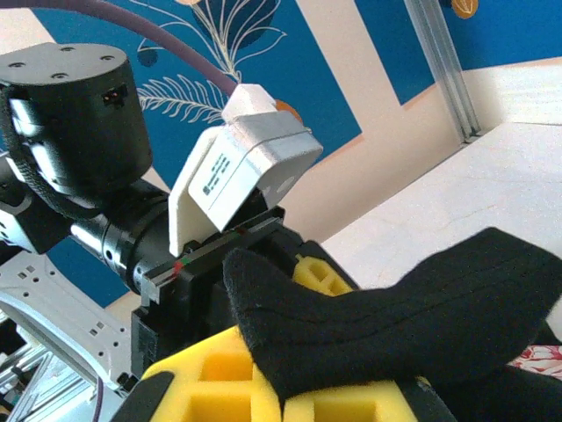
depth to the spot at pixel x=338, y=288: 16.9 centimetres
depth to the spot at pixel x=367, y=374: 6.1 centimetres
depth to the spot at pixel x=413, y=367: 6.3 centimetres
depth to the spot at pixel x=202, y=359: 6.8 centimetres
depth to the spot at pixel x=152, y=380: 6.1 centimetres
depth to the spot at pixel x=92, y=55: 16.7 centimetres
